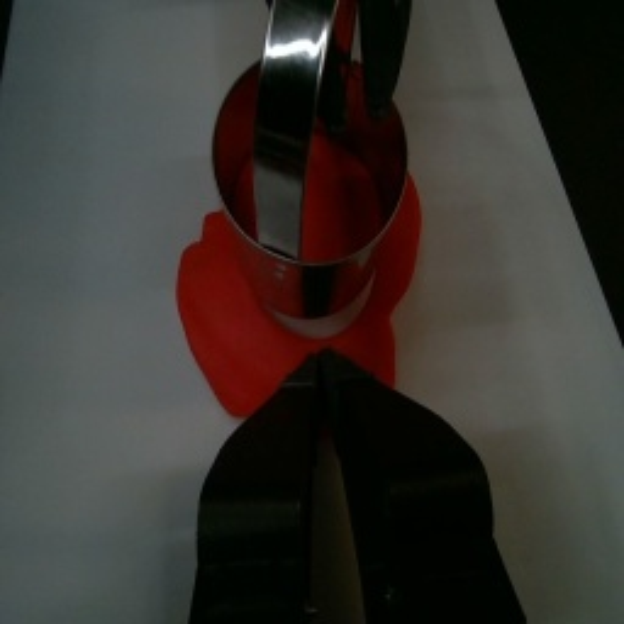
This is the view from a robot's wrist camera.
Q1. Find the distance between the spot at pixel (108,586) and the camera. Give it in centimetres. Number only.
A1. 12.4

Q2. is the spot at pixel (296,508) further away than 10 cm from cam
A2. no

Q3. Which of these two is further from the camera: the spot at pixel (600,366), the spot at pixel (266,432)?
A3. spot at pixel (600,366)

